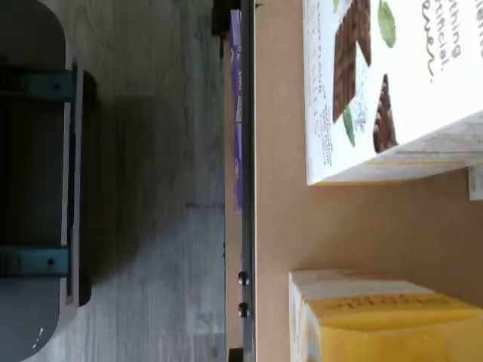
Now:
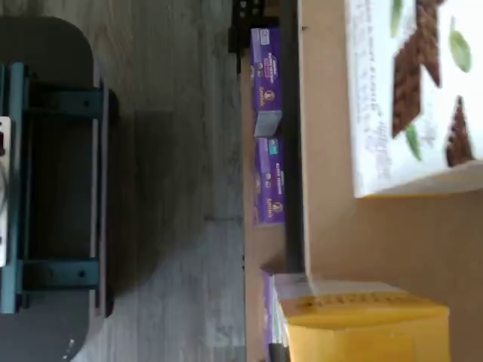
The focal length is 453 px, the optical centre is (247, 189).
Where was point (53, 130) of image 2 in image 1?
[23, 113]
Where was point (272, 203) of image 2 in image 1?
hidden
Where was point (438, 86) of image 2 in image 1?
[369, 64]
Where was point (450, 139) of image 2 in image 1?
[377, 121]
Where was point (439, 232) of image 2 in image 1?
[394, 222]
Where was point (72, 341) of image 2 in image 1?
[42, 330]
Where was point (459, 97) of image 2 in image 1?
[385, 75]
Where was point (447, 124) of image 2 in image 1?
[375, 106]
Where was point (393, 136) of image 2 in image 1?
[334, 120]
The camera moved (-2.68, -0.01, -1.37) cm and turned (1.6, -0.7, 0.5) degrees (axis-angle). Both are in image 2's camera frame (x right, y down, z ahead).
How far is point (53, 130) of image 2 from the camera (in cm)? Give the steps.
In image 1: (23, 113)
Lens distortion: small
Corrected for the turn = (23, 113) rotated by (-1.6, 0.7, -0.5) degrees = (30, 128)
Shift in x = 30 - 53 = -23 px
Pixels from centre = 30 - 247 = -217 px
Depth = (focal length · move right - pixels from centre · move ahead) / shift = (453 · (-2.68) - (-217) · (-1.37)) / (-23) = (-1214.04 - 297.29) / (-23) = -1511.33 / (-23) = 65.7 cm
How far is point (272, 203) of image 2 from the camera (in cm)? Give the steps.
In image 1: hidden, so can't triangulate
Depth ≈ 72.5 cm
